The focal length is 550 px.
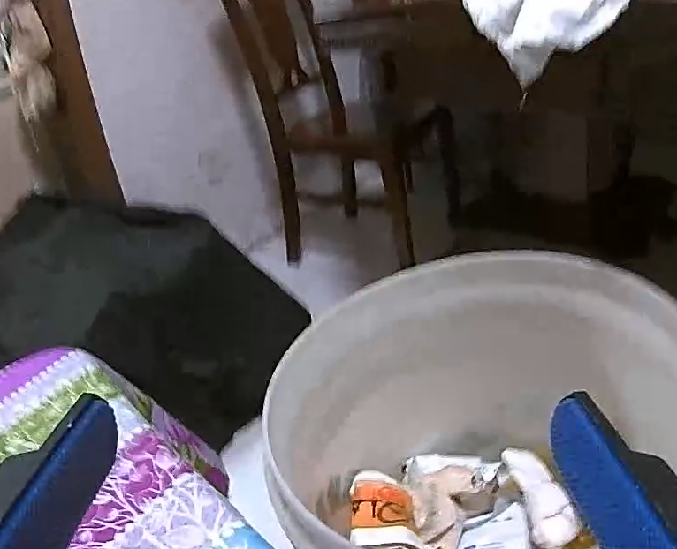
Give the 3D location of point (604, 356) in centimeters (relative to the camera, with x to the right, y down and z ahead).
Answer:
(17.4, 5.5, 32.2)

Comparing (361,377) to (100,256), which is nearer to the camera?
(361,377)

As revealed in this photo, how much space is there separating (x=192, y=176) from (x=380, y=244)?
60.8 cm

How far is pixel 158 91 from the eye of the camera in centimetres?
141.1

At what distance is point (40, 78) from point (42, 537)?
1.460m

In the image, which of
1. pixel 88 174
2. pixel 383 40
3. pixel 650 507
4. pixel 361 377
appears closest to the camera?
pixel 650 507

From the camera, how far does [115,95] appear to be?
1.312 meters

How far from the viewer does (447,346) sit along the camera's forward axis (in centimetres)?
37.2

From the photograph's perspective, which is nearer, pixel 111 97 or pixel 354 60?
pixel 111 97

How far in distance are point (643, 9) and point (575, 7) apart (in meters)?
0.084

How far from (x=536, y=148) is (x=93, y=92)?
3.708 feet

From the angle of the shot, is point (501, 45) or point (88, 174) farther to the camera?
point (88, 174)

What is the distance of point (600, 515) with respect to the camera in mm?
82

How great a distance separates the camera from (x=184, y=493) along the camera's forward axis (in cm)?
28.8

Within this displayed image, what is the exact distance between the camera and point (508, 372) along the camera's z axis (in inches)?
14.88

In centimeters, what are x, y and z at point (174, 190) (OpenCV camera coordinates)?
(-48.1, -24.4, 152.6)

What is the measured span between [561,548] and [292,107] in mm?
1649

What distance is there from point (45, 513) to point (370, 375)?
0.962ft

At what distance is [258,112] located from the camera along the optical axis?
5.580 feet

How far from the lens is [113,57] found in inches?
50.34

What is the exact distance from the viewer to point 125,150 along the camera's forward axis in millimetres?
1375

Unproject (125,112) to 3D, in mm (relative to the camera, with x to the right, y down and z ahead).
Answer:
(-583, -436, 1348)

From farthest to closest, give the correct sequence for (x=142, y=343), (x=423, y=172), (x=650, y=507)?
(x=423, y=172) → (x=142, y=343) → (x=650, y=507)
